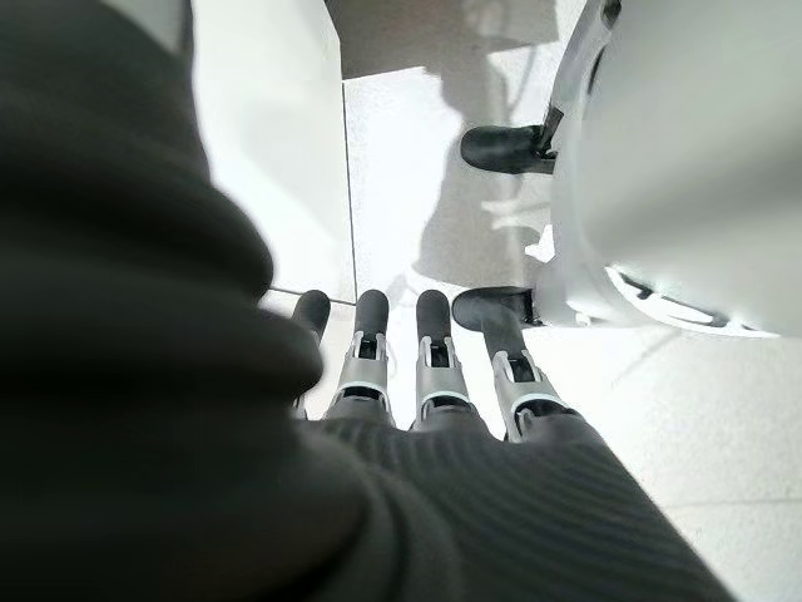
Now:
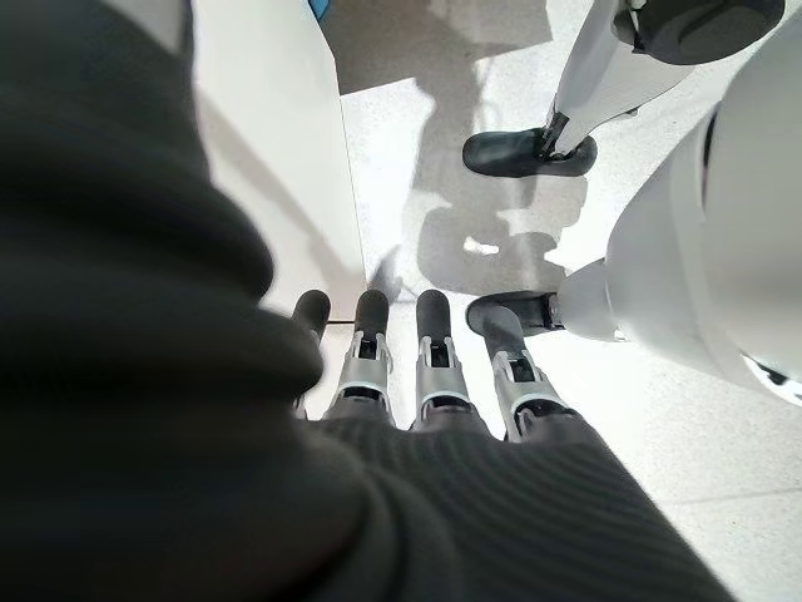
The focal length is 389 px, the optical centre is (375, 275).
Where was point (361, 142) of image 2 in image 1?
[361, 127]
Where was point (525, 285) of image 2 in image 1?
[513, 281]
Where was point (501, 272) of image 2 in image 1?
[491, 267]
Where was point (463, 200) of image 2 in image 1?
[459, 193]
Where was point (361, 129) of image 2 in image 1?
[362, 115]
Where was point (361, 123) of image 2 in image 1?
[363, 109]
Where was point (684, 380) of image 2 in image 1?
[664, 386]
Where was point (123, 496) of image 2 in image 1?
on the gripper
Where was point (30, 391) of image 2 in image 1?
on the gripper
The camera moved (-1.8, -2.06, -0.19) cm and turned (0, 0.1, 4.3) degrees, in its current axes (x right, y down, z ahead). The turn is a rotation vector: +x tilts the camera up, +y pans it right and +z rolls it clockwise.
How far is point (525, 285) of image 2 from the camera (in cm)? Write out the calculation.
In image 1: (513, 281)
Lens distortion: small
Corrected for the turn = (513, 281) rotated by (0, -0.1, -4.3) degrees = (512, 271)
Shift in y = 271 − 285 = -14 px
Pixels from centre = 271 − 275 = -4 px
Depth = (focal length × move down − pixels from centre × move ahead) / shift = (389 × (-2.06) − (-4) × (-0.19)) / (-14) = (-801.34 − 0.76) / (-14) = -802.1 / (-14) = 57.3 cm
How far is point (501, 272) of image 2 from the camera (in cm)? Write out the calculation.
In image 1: (491, 267)
Lens distortion: small
Corrected for the turn = (491, 267) rotated by (0, -0.1, -4.3) degrees = (489, 258)
Shift in y = 258 − 272 = -14 px
Pixels from centre = 258 − 275 = -17 px
Depth = (focal length × move down − pixels from centre × move ahead) / shift = (389 × (-2.06) − (-17) × (-0.19)) / (-14) = (-801.34 − 3.23) / (-14) = -804.57 / (-14) = 57.5 cm
